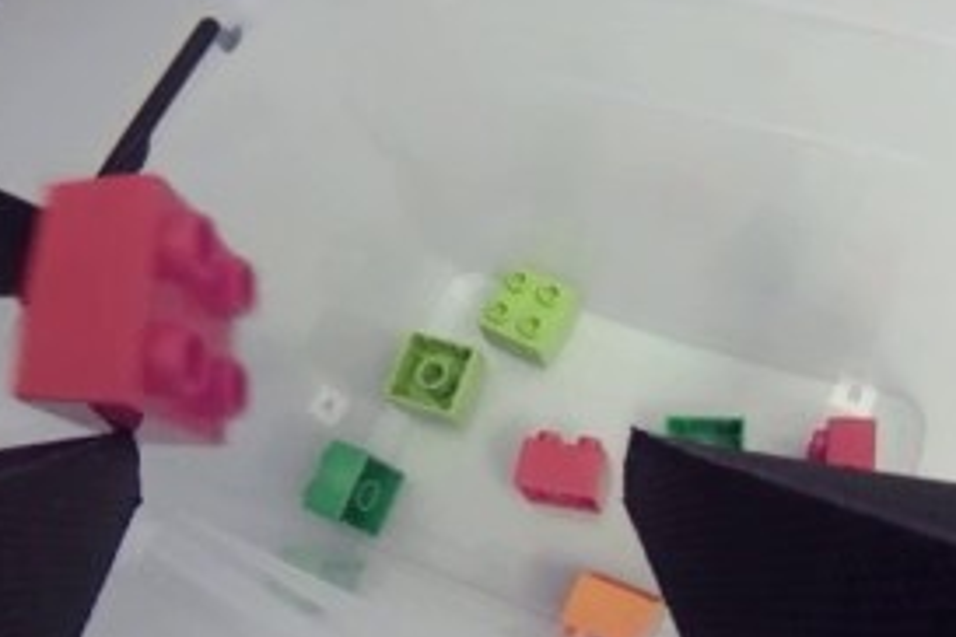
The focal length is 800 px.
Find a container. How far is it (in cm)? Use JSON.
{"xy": [856, 204], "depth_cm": 19.1}
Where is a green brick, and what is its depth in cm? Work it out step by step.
Location: (530, 316)
Endpoints: (494, 295), (569, 332)
Size in the image = sqrt((569 - 494)^2 + (332 - 295)^2) = 84 px
Actual size: about 3.5 cm
Distance from the camera = focal length * actual size / size in the image = 800 * 3.5 / 84 = 33.3 cm
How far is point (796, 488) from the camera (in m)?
0.063
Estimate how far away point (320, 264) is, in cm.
30.3
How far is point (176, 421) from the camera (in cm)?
9.9
